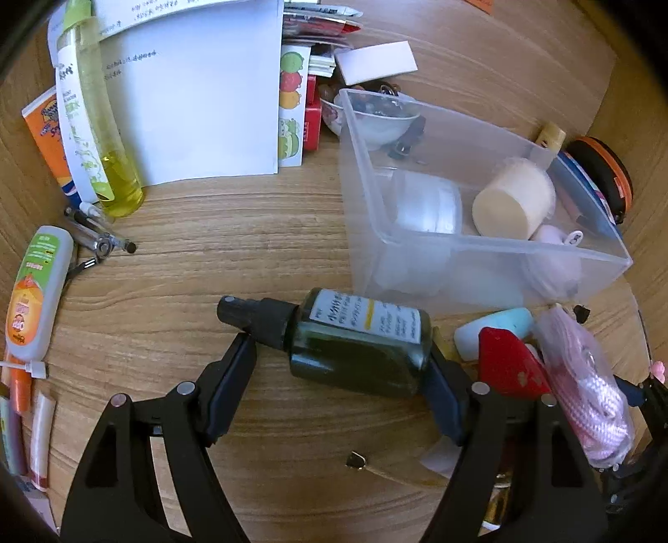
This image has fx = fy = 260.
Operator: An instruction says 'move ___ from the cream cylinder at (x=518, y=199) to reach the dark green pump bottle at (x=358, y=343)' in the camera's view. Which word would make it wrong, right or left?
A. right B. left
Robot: A.
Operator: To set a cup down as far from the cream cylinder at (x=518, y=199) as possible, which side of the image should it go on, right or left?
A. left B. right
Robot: A.
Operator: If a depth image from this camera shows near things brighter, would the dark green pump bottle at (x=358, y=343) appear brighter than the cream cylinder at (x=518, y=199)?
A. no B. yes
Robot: B.
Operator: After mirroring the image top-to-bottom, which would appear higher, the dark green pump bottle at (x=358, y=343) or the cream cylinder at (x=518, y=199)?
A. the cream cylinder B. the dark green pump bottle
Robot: B.
